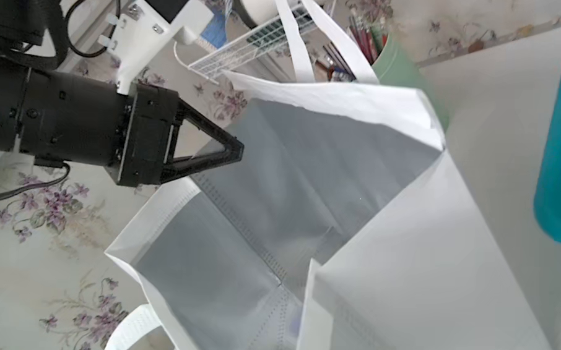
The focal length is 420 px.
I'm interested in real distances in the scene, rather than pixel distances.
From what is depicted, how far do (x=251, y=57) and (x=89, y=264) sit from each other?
0.419 metres

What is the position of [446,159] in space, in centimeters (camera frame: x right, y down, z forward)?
(8.6, -0.8, 20.3)

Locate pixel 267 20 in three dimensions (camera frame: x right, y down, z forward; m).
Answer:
(-0.013, -0.192, 0.555)

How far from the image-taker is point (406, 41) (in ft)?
2.328

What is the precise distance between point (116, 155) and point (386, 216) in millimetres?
196

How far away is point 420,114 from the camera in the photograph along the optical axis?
7.78 inches

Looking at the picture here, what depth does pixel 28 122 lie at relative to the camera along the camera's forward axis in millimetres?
281

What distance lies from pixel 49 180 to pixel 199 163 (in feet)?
1.566

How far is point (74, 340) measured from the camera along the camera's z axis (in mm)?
730

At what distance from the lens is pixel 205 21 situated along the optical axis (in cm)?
32.1

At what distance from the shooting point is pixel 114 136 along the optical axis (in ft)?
0.995

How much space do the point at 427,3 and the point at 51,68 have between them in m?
0.550

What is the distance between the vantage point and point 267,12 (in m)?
0.545

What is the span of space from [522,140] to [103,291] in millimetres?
689

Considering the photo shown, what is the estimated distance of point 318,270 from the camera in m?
0.212

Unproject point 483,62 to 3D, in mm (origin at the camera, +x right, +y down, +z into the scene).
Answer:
(301, -155, 573)

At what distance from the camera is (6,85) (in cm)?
27.6

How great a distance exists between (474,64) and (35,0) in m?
0.539
